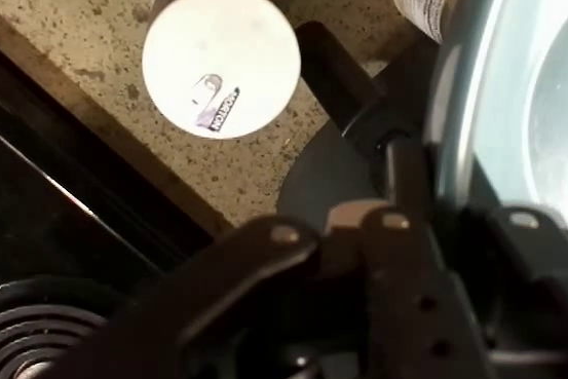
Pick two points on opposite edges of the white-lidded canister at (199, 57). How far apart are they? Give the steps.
Real size ≈ 8.2 cm
Edge pixels: (148, 93), (275, 6)
Size in the image = √((275 - 148)² + (93 - 6)²) = 154 px
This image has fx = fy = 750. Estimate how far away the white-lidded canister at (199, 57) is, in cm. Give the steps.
Depth = focal length · real size / size in the image = 750 · 8.2 / 154 = 39.9 cm
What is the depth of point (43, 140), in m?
0.496
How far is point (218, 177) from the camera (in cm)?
57.3
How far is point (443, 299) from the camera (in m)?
0.100
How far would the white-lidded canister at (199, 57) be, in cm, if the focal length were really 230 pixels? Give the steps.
Depth = focal length · real size / size in the image = 230 · 8.2 / 154 = 12.2 cm
